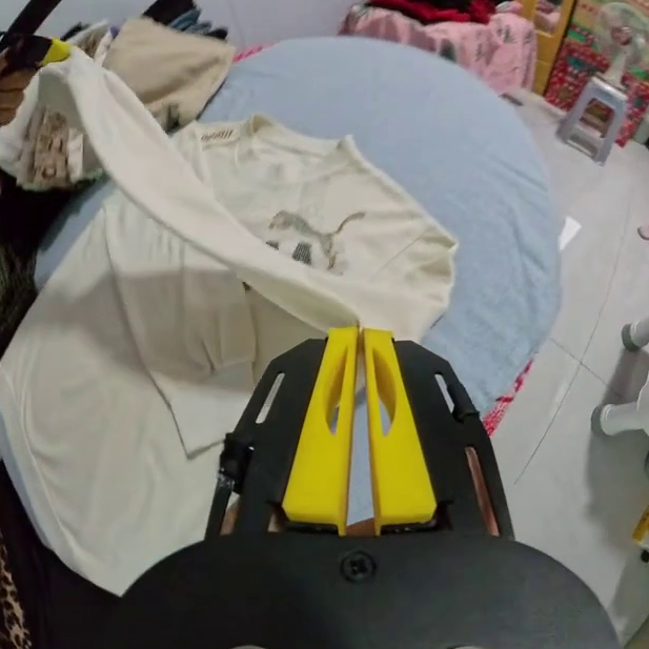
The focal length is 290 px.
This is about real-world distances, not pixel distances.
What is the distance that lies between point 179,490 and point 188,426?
0.074m

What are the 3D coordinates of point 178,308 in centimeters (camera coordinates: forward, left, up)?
(34.7, 18.3, 2.1)

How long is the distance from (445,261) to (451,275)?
17mm

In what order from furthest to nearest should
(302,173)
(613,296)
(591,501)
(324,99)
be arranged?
1. (613,296)
2. (591,501)
3. (324,99)
4. (302,173)

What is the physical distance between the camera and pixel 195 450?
0.917ft

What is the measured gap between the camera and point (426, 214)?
1.069 feet

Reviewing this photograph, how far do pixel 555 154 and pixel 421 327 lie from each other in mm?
1945

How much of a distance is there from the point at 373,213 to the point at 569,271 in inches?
49.94

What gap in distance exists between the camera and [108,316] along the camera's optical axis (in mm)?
381

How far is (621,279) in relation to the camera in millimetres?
970

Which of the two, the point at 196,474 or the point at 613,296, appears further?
the point at 613,296

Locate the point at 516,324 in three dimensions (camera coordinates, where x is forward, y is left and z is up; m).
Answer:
(0.263, -0.199, 0.003)

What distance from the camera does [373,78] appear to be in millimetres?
488

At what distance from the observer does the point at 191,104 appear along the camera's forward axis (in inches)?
20.40

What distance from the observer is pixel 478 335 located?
10.57 inches

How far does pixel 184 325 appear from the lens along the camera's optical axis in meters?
0.335

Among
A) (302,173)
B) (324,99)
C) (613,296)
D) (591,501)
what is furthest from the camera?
(613,296)

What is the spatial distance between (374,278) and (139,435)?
1.085 feet

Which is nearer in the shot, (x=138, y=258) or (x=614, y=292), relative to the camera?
(x=138, y=258)

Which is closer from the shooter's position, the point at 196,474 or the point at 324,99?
the point at 196,474

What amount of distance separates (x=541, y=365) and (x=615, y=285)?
0.664m

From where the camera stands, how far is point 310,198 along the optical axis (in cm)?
37.4

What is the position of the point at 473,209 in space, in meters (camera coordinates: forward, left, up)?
(0.325, -0.183, 0.148)
